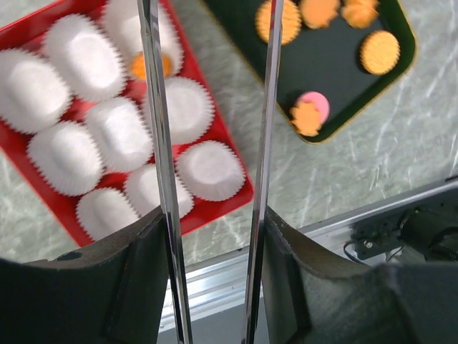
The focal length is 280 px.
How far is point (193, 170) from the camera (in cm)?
35.4
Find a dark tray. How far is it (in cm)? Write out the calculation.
Position in the image: (320, 61)
Edge pixels: (314, 30), (374, 97)
Size in pixels = sqrt((374 - 314)^2 + (97 - 30)^2) = 90 px
True size: about 11.4 cm
Depth = focal length * true size / size in pixels = 280 * 11.4 / 90 = 35.5 cm
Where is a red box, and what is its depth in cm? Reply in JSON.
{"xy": [24, 34], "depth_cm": 25.4}
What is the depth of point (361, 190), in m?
0.42
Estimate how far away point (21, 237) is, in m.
0.35
